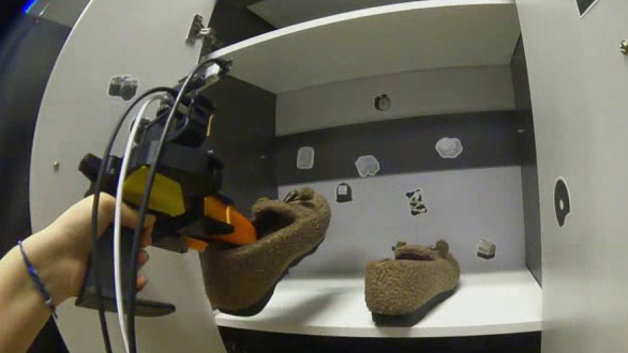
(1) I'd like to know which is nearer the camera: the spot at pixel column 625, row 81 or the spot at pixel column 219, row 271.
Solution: The spot at pixel column 625, row 81
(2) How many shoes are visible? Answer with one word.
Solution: Two
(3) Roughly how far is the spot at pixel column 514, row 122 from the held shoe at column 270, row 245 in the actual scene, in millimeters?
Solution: About 503 mm
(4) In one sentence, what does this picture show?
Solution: A hand operates a black and orange gripper holding a fuzzy brown shoe at an open cabinet, where a matching shoe sits on a white shelf.
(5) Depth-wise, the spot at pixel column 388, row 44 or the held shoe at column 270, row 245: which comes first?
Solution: The held shoe at column 270, row 245
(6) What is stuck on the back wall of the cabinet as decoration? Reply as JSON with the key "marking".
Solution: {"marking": "small black, white and grey stickers"}
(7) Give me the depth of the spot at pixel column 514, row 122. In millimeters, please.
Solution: About 560 mm
